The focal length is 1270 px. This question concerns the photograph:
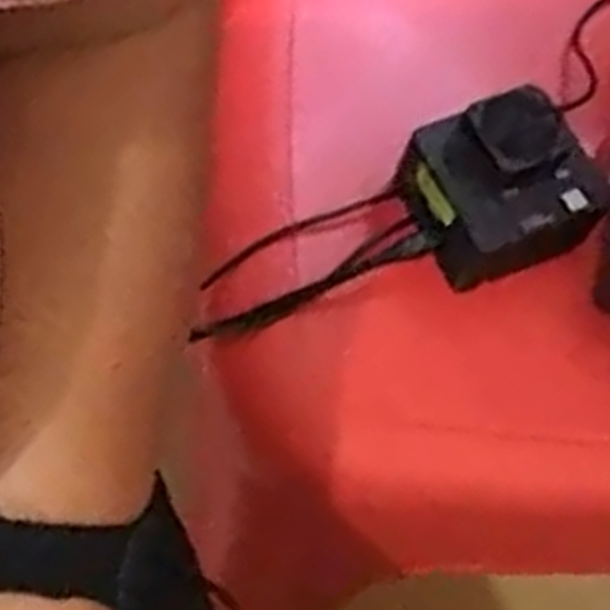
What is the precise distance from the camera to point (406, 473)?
0.578 m

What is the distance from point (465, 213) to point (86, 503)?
1.053 feet

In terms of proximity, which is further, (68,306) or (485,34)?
(485,34)

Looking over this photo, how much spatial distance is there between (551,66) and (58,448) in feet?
1.468

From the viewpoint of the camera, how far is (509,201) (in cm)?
59.3

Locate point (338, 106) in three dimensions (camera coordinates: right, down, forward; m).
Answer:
(0.018, -0.104, 0.668)

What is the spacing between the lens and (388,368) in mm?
591

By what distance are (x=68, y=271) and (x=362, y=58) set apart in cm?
37.7

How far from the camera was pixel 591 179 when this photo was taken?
23.92 inches

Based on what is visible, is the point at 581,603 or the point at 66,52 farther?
the point at 581,603

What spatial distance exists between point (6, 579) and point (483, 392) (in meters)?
0.326

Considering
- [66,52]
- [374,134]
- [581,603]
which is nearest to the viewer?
[66,52]

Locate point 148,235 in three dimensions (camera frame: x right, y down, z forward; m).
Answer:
(-0.041, -0.018, 0.332)

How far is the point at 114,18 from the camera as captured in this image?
325 millimetres

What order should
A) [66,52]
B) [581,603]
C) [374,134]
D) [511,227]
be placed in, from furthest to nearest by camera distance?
[581,603] > [374,134] > [511,227] > [66,52]

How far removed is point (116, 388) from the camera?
1.064ft

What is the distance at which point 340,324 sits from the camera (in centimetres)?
59.6

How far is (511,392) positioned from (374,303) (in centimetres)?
7.6

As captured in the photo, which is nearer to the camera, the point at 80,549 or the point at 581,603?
the point at 80,549

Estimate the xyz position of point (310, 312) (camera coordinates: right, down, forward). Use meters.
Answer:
(0.003, 0.004, 0.596)

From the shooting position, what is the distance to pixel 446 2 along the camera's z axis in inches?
26.63

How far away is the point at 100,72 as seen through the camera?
1.044 feet

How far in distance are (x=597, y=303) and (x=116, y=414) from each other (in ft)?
1.119
